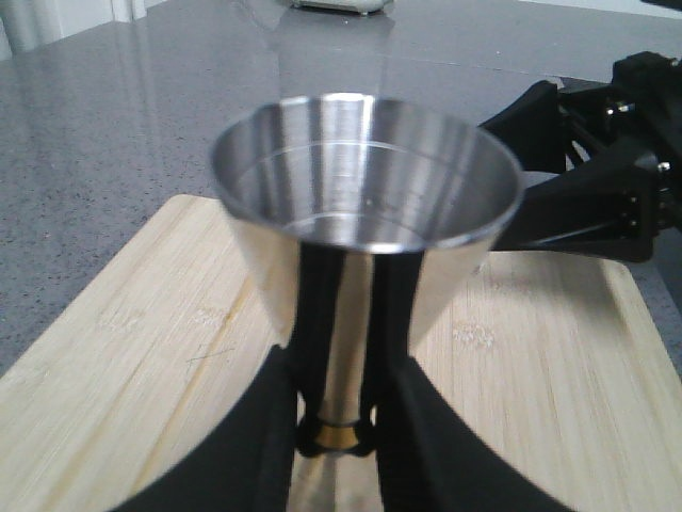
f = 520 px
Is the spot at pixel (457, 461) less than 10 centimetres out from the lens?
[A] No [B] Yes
[B] Yes
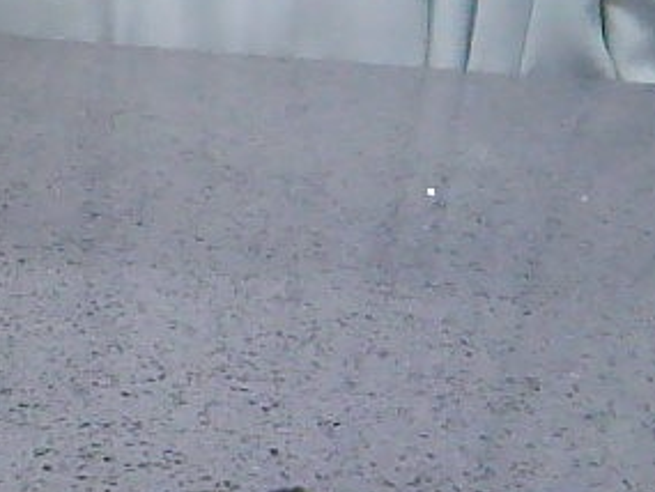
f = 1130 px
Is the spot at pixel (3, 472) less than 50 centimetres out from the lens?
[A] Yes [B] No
[A] Yes
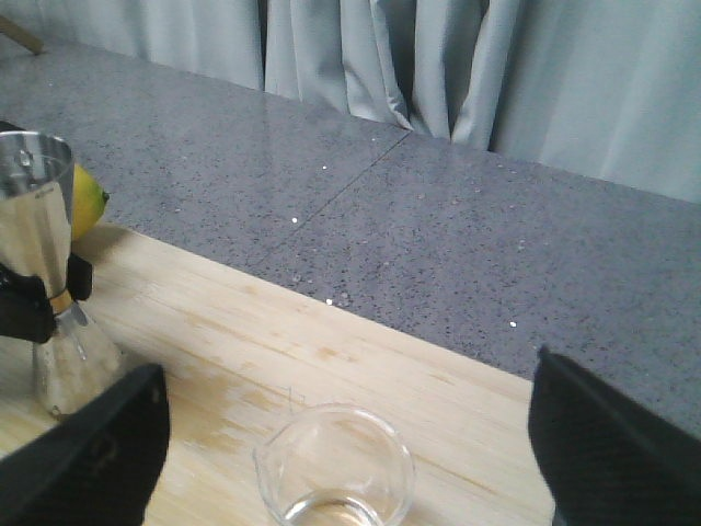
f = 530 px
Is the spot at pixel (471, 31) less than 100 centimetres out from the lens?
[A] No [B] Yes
[B] Yes
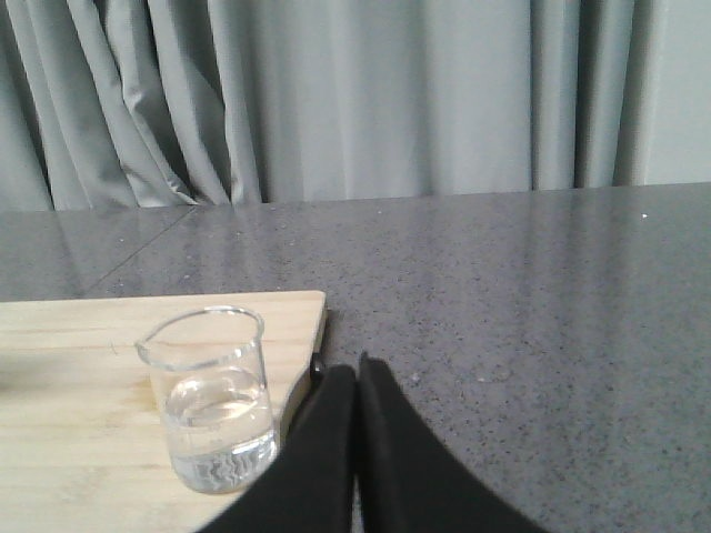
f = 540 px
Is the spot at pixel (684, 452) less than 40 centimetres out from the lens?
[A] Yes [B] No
[A] Yes
